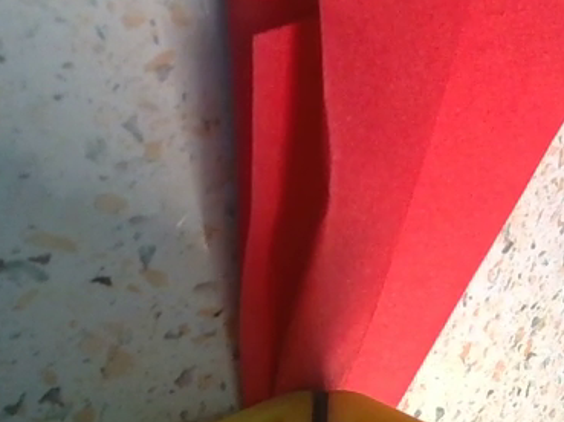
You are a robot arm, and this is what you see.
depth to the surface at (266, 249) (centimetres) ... 7.7
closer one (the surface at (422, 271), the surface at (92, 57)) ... surface at (92, 57)
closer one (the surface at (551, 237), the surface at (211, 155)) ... surface at (211, 155)
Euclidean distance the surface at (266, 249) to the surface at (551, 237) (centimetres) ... 7.7
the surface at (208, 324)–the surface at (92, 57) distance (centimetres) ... 3.6
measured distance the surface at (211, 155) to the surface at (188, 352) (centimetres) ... 2.6
